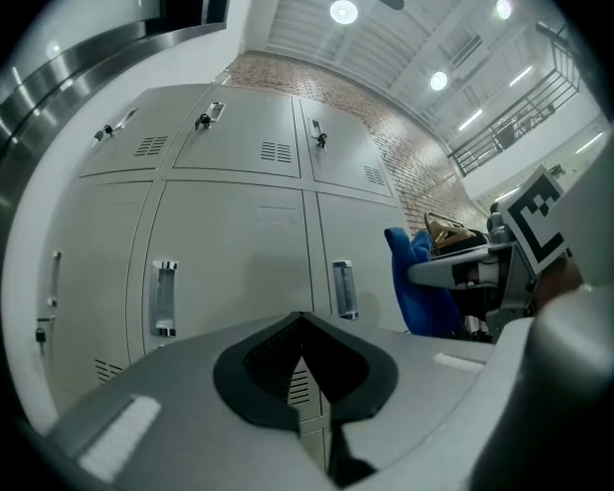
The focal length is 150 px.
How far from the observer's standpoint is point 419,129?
114.62 inches

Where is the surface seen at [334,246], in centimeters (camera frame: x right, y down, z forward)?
(5.1, 0.1, 28.1)

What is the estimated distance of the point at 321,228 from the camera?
28.2 centimetres

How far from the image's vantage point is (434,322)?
14.7 cm

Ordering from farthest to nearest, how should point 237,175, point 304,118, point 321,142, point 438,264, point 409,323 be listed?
point 304,118 → point 321,142 → point 237,175 → point 409,323 → point 438,264

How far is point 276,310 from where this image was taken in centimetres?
21.2

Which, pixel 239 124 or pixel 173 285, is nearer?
pixel 173 285

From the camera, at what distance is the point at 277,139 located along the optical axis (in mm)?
320

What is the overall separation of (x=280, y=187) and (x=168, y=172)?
22.3 centimetres

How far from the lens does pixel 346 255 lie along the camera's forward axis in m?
0.28

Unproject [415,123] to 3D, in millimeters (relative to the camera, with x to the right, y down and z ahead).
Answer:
(3055, -3367, 2990)

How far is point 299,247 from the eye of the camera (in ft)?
0.84

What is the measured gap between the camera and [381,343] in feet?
0.21

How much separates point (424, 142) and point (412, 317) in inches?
171.53

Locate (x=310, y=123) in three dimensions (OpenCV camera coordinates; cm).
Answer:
(1.2, -37.8, 39.2)

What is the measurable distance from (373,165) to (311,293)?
0.44m

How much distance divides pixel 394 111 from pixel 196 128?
15.013ft

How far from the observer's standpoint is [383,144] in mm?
1685

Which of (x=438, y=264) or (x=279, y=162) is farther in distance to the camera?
(x=279, y=162)

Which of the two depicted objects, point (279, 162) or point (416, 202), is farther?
point (416, 202)

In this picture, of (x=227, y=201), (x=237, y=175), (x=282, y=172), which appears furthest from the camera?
(x=282, y=172)

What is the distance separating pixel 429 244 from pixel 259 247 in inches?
9.72
